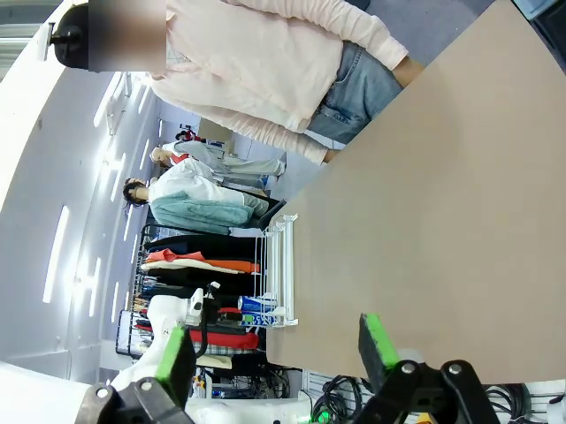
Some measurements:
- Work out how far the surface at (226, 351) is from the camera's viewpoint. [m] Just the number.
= 1.64
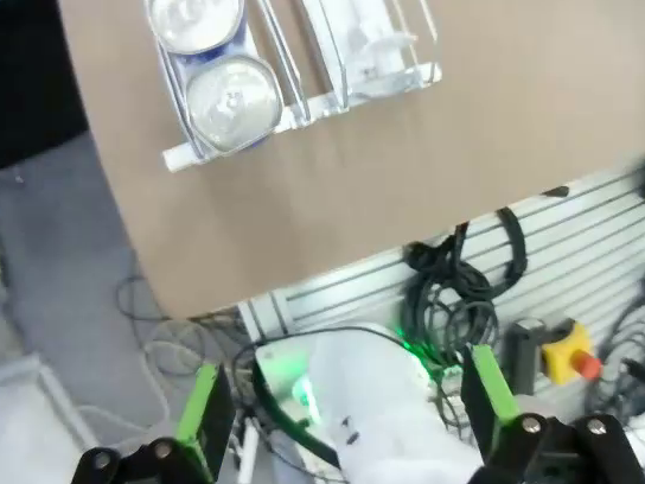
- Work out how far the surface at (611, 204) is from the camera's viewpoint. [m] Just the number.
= 0.60
